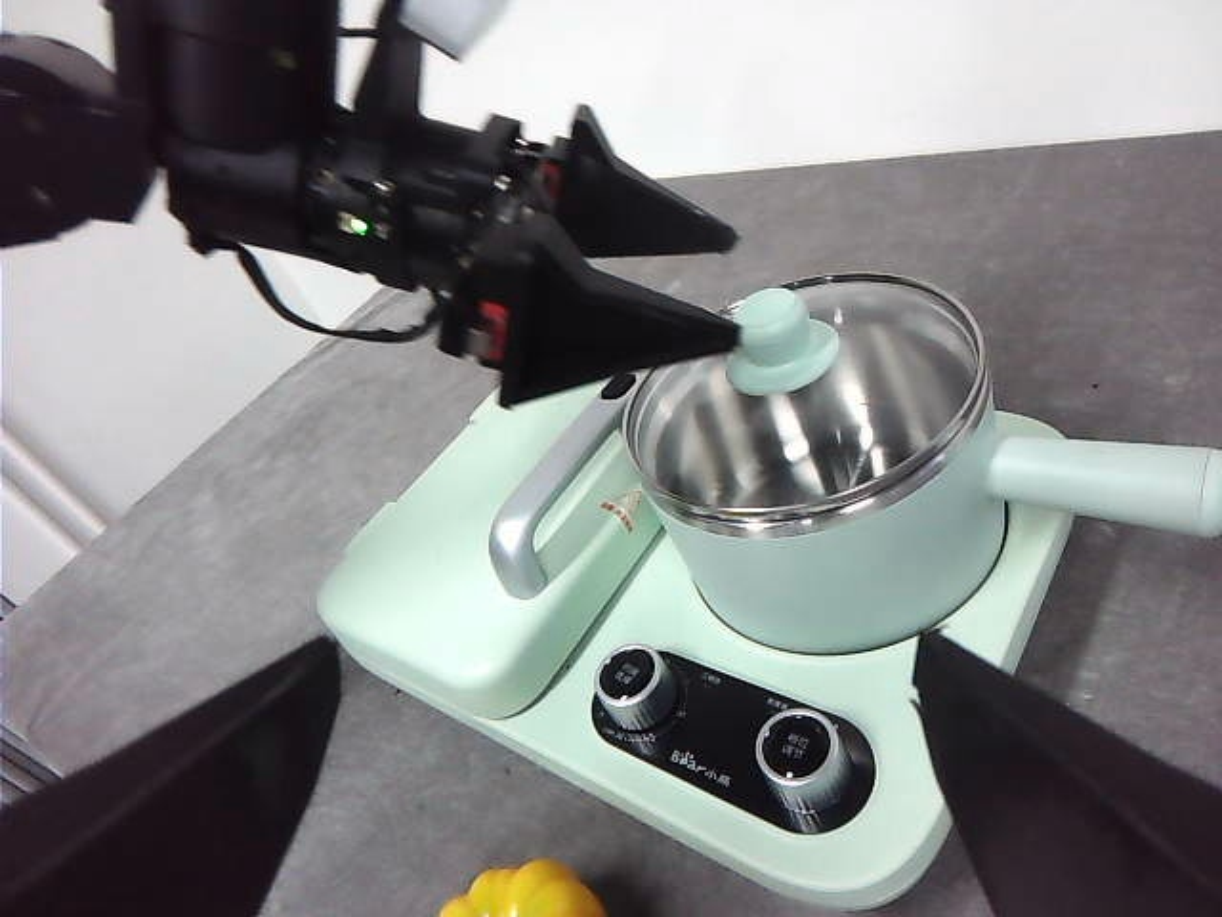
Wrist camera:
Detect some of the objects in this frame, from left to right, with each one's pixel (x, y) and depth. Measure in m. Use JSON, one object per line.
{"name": "mint green electric stove", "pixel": [526, 589], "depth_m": 0.425}
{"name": "mint green saucepan", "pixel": [988, 524], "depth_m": 0.366}

